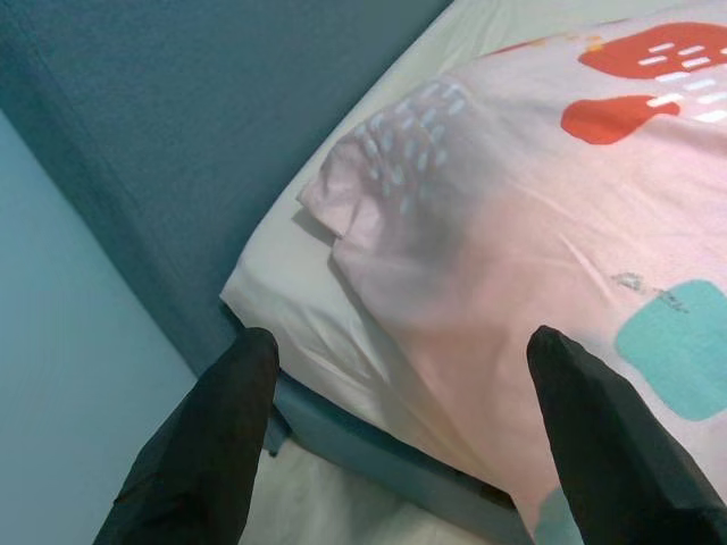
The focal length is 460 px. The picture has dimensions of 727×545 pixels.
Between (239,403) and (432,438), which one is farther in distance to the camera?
(432,438)

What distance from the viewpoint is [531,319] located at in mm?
216

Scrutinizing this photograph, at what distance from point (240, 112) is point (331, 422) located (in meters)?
0.351

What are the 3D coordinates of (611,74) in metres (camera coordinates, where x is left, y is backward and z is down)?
(-0.146, -0.275, -0.119)

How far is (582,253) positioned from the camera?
0.694ft

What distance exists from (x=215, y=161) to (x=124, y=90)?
0.365 ft

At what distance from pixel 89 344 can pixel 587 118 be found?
51.5 cm

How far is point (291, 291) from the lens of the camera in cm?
42.7

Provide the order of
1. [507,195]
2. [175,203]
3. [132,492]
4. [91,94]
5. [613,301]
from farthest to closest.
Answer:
[175,203], [91,94], [507,195], [613,301], [132,492]

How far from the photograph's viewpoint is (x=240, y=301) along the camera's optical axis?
469 millimetres

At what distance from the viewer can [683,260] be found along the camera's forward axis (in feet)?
0.627

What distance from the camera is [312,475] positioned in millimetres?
773

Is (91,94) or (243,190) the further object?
(243,190)

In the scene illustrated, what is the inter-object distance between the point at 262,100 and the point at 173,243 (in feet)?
0.583

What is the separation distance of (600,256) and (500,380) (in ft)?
0.243

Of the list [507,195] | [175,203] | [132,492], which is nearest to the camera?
[132,492]

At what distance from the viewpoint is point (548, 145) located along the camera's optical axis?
0.257 metres

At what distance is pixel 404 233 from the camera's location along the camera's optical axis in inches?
13.47

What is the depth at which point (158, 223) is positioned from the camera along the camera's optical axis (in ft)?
1.378

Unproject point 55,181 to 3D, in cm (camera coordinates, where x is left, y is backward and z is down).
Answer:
(28.0, -41.4, -8.2)

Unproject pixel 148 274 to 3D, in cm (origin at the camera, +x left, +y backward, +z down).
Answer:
(22.0, -46.7, 0.2)

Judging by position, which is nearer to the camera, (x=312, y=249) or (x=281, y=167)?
(x=312, y=249)

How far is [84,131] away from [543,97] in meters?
0.326
